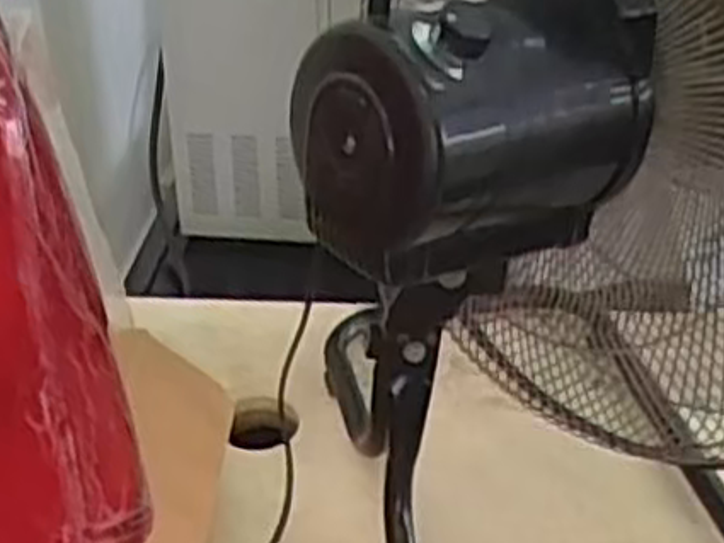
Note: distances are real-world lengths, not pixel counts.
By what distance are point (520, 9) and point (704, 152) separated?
0.693 ft

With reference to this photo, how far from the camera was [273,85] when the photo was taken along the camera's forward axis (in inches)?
45.73

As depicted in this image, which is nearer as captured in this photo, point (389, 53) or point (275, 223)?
point (389, 53)

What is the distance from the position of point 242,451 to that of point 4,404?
0.314 meters

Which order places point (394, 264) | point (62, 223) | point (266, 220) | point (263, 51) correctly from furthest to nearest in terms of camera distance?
point (266, 220) → point (263, 51) → point (394, 264) → point (62, 223)

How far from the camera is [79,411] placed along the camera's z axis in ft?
1.770

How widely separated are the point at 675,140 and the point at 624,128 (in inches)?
3.58

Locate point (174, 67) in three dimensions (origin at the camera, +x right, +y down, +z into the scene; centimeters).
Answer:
(-18.8, -20.6, 117.0)

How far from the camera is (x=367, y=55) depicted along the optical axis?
0.539 metres

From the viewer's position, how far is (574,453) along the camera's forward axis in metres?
0.797

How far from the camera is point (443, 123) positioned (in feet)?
1.781

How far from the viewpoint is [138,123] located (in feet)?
5.204

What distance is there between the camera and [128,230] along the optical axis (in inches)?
58.07

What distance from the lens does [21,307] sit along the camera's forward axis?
50.0cm

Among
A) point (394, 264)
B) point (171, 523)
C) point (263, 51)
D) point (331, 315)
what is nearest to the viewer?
point (394, 264)

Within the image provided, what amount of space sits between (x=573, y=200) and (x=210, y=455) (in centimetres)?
28.0

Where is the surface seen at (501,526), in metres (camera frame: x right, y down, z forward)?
(0.088, 0.162, 0.759)

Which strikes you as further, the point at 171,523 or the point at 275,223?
the point at 275,223

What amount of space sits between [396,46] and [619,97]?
152 mm

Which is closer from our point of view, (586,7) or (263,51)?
(586,7)

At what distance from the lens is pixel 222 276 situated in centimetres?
136.5

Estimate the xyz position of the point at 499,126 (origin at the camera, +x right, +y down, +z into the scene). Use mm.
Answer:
(66, -70, 580)

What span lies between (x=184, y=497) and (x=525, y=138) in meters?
0.295
